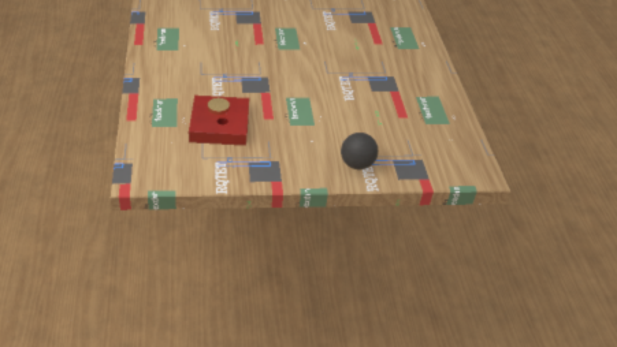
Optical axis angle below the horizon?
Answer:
Around 42 degrees
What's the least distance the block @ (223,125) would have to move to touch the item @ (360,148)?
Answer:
Around 147 millimeters
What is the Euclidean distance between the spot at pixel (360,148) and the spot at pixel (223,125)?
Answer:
Around 221 millimeters
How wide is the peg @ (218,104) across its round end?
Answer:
Around 35 millimeters
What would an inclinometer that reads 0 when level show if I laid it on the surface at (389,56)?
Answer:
Around 0 degrees
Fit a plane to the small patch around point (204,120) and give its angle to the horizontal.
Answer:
Around 0 degrees
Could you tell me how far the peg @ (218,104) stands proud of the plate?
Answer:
Around 7 millimeters
